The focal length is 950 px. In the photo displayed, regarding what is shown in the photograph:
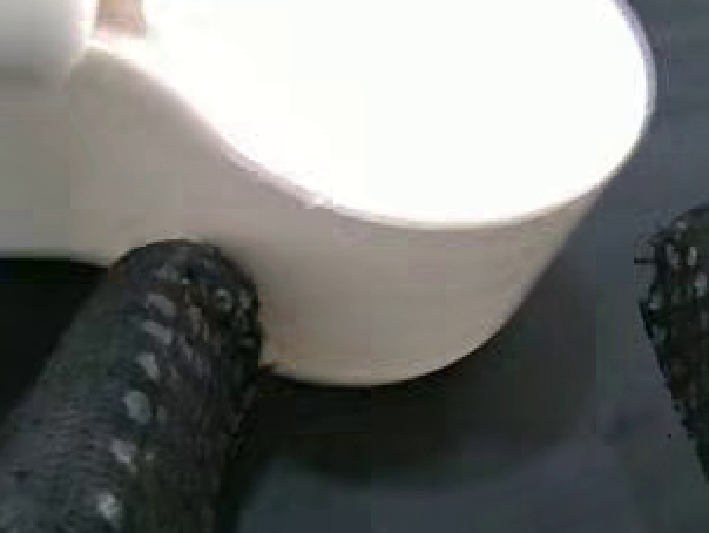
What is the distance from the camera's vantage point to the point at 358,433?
0.113 metres

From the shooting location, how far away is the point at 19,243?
96mm

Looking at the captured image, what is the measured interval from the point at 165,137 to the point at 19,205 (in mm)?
20

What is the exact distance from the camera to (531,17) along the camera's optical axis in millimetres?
115

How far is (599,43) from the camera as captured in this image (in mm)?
113

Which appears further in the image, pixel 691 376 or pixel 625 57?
pixel 625 57

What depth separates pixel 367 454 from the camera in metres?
0.113

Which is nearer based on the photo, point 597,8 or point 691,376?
point 691,376

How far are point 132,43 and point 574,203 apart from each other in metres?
0.042

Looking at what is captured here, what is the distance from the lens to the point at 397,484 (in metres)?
0.110

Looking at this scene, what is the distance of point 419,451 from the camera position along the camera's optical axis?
110 mm

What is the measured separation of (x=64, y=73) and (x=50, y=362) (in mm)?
26

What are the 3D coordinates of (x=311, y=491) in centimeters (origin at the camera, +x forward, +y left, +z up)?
(10.9, 0.5, -2.6)

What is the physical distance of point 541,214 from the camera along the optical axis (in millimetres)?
85

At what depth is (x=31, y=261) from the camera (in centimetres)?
10.2

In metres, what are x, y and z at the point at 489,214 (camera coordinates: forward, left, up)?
(0.084, -0.012, 0.005)

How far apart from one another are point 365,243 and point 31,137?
0.099ft

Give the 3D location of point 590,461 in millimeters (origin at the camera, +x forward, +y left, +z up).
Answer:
(106, -26, -22)

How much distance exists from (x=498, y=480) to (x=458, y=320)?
19mm

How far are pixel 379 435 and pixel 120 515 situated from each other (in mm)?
54

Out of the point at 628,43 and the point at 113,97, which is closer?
the point at 113,97
